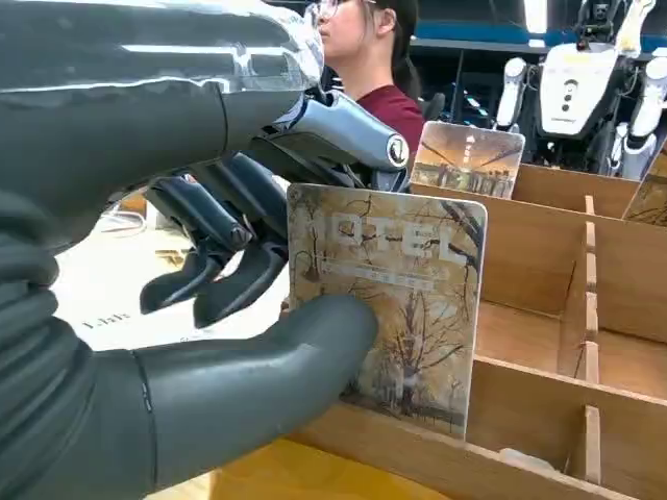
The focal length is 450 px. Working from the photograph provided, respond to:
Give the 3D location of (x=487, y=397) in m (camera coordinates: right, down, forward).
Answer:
(0.045, 0.043, 0.126)

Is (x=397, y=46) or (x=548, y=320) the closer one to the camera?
(x=548, y=320)

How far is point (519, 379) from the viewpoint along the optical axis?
121mm

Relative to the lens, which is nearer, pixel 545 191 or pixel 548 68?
pixel 545 191

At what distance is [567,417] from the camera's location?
0.386 ft

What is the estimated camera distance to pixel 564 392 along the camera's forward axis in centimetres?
11.7

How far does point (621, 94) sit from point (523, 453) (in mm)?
2003

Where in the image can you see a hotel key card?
(388, 303)

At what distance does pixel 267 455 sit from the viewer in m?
0.125

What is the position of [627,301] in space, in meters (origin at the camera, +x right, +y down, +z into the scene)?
(0.130, 0.023, 0.185)

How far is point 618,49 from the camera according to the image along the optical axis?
163.7 cm

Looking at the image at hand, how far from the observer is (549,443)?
12.1 centimetres

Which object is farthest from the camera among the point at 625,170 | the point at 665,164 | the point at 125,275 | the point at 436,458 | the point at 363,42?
the point at 625,170

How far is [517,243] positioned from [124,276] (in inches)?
12.77

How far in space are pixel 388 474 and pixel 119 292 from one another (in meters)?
0.299

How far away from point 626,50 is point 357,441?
6.835 ft

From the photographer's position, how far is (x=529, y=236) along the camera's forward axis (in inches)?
7.84

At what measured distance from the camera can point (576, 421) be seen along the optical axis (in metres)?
0.117
